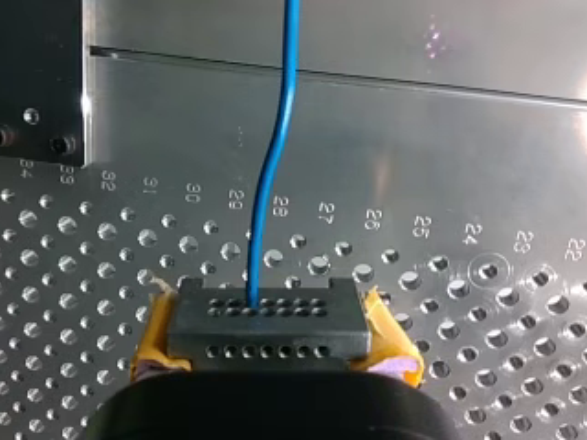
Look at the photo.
[request] Can you measure the spot at pixel (487, 290) to the spot at pixel (217, 112)?
a. 7.3 cm
b. 13.6 cm
[reply] b
[request] Is the separation between the spot at pixel (217, 112) and the camera under 40 cm?
a. No
b. Yes
[reply] b
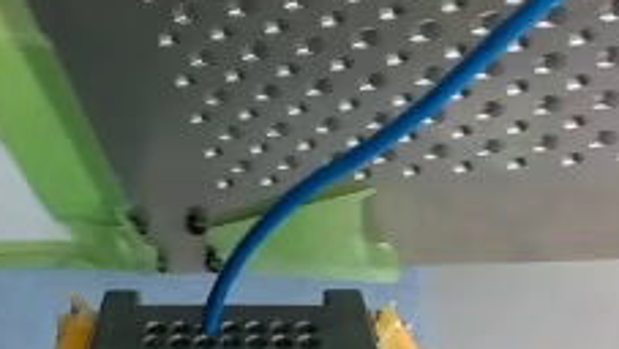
[request] Can you measure the perforated table near (249, 12) to the spot at pixel (432, 39)?
a. 6.5 cm
b. 3.0 cm
[reply] a
[request] Is the separation between the spot at pixel (274, 88) and the camera under 80 cm?
a. No
b. Yes
[reply] b
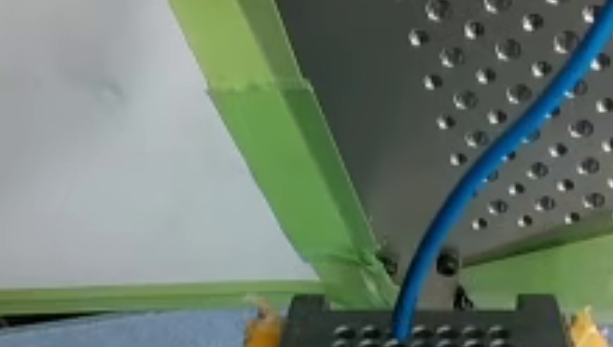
[request] Can you measure the spot at pixel (62, 289) to the spot at pixel (158, 163)?
a. 14.8 cm
b. 4.6 cm
c. 8.2 cm
[reply] a
[request] Is the separation between the spot at pixel (583, 256) and the camera under 20 cm?
a. Yes
b. No
[reply] b
